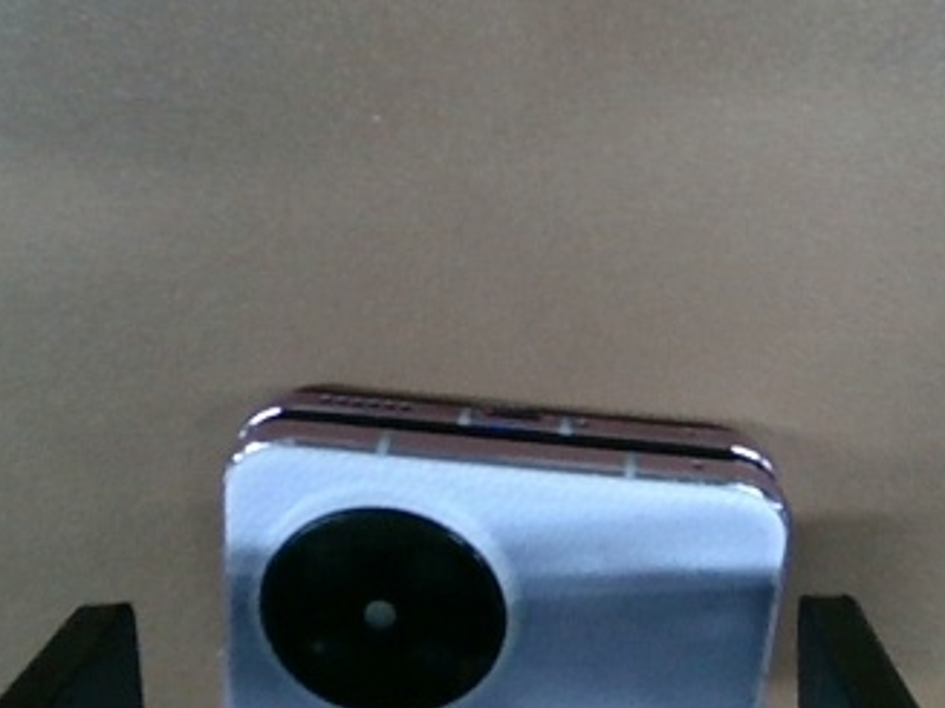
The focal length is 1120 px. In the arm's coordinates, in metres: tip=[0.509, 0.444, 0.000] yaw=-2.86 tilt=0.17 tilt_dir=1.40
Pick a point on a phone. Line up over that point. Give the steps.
Phone: at (510, 660)
Spot straight below the gripper: (471, 619)
Gap right in the picture ≈ 0.008 m
Gap up in the picture ≈ 0.008 m (as if seen from straight overhead; perspective puts the point's pixel below the landing spot)
Picture right, in the arm's axes = (cos(yaw), sin(yaw)) = (cos(-2.86), sin(-2.86)) = (-0.961, -0.278)
Picture up, in the arm's axes = (-sin(yaw), cos(yaw)) = (0.278, -0.961)
Move = gap right × picture right + gap up × picture up = 0.008 × (-0.961, -0.278) + 0.008 × (0.278, -0.961) = (-0.005, -0.010) m
Goal = tip + move = (0.509, 0.444) + (-0.005, -0.010) = (0.504, 0.434) m
Length of the move = √((-0.005)² + (-0.010)²) = 0.011 m
Lined up before the move (within 0.02 m)? 0.011 < 0.02, so yes
